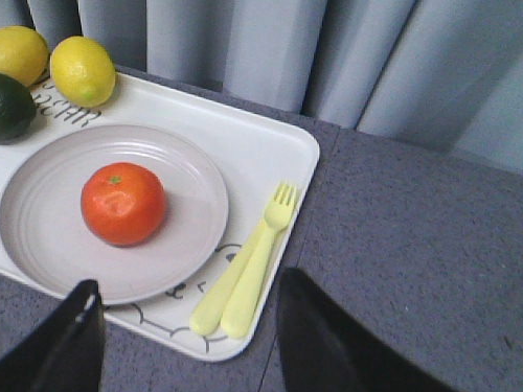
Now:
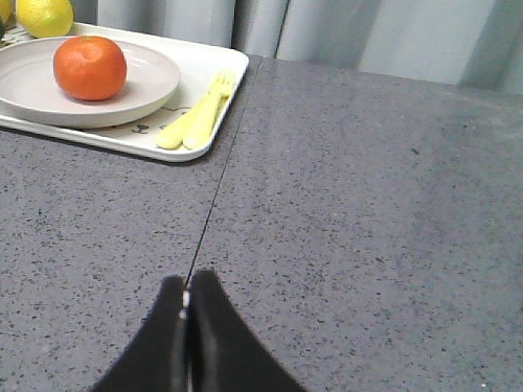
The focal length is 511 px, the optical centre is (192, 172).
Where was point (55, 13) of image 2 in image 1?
[94, 85]
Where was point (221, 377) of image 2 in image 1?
on the gripper
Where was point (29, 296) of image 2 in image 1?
out of view
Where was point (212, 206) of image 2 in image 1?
out of view
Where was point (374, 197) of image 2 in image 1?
out of view
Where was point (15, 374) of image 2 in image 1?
out of view
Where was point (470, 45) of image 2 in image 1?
out of view
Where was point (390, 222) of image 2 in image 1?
out of view
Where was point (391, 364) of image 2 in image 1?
out of view
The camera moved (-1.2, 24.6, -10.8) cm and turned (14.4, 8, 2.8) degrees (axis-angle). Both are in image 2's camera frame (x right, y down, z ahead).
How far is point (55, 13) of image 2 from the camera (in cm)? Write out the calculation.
In image 1: (94, 85)
Lens distortion: small
With the camera's turn undone = (94, 85) rotated by (-14.4, -8, -2.8) degrees = (17, 221)
Disparity in y = 221 - 13 = 208 px
Pixels from centre = 221 - 172 = 49 px
Depth = (focal length * move down - pixels from centre * move ahead) / disparity = (511 * 24.6 - 49 * (-10.8)) / 208 = (12570.6 - (-529.2)) / 208 = 13099.8 / 208 = 63.0 cm
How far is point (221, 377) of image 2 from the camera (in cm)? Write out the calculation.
In image 1: it moves with the camera, so can't triangulate
Estimated depth ~ 7.3 cm
